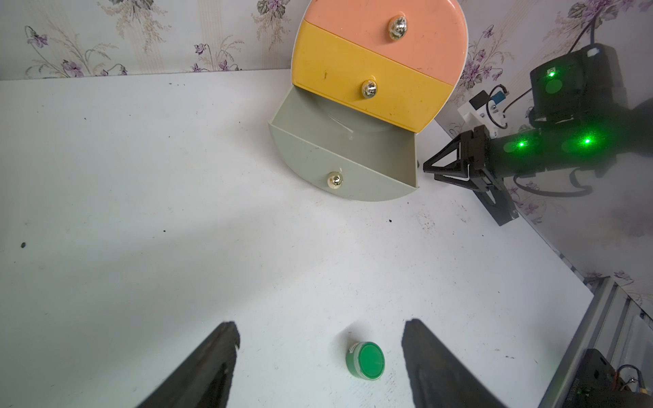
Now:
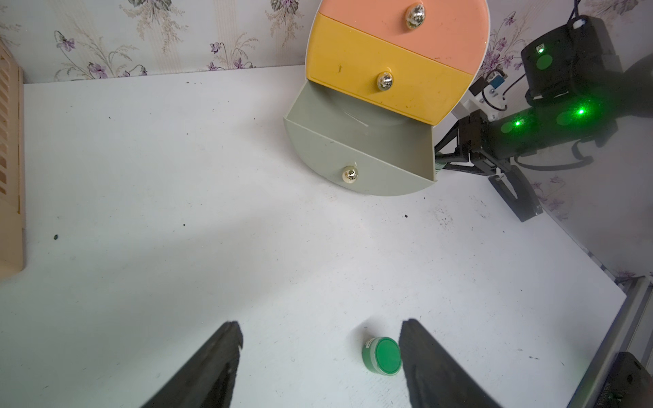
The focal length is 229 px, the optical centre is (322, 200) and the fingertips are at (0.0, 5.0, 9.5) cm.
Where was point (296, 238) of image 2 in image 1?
[281, 244]
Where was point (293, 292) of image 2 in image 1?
[277, 298]
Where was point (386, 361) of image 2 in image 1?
[369, 366]
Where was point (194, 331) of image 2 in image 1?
[175, 339]
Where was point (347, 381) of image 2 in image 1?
[330, 387]
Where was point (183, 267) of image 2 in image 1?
[164, 273]
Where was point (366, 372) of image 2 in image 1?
[350, 378]
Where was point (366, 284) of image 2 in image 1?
[350, 288]
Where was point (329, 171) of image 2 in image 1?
[314, 176]
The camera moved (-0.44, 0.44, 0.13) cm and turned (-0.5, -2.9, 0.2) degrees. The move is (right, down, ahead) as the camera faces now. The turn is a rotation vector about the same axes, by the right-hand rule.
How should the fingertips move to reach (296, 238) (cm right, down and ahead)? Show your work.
Match in image 1: (281, 244)
Lens distortion: small
With the camera's turn undone = (281, 244) rotated by (0.5, 2.9, -0.2) degrees = (293, 242)
Disparity in y = 242 - 238 = 4 px, too small to triangulate
Depth ~ 32.0 cm
Right of the camera ~ -3.6 cm
Down from the camera ~ 5.0 cm
Offset = (right, down, depth) - fingertips = (-3.6, 5.0, 32.0) - (0.0, 5.0, 9.5) = (-3.6, 0.0, 22.5) cm
If I closed now, would that point be between the fingertips? no
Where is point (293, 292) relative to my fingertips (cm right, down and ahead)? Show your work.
Match in image 1: (277, 298)
Lens distortion: small
With the camera's turn undone = (277, 298) rotated by (0.5, 2.9, -0.2) degrees = (289, 295)
Disparity in x = 289 - 293 = -4 px, too small to triangulate
Depth ~ 28.4 cm
Right of the camera ~ -3.6 cm
Down from the camera ~ 10.6 cm
Offset = (right, down, depth) - fingertips = (-3.6, 10.6, 28.4) - (0.0, 5.0, 9.5) = (-3.6, 5.6, 18.9) cm
If I closed now, would that point be between the fingertips? no
